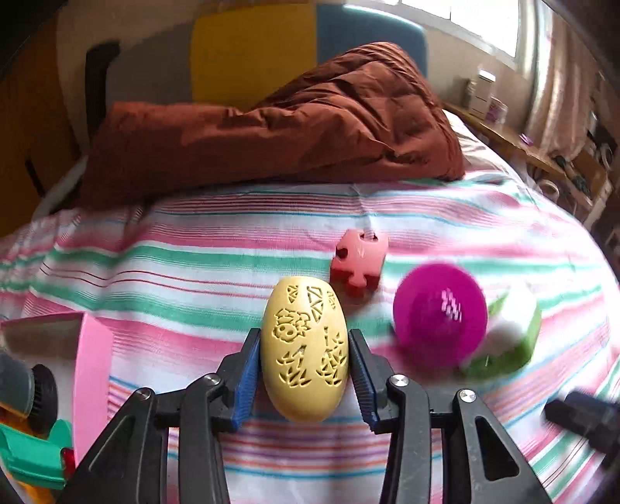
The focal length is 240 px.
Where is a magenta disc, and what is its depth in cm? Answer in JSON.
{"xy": [440, 324], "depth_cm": 10.7}
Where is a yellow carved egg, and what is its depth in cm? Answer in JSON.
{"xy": [304, 353], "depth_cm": 9.4}
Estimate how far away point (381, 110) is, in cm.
23.3
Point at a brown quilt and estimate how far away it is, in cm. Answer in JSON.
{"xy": [271, 136], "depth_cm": 17.2}
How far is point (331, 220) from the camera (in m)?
0.19
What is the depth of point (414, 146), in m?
0.21
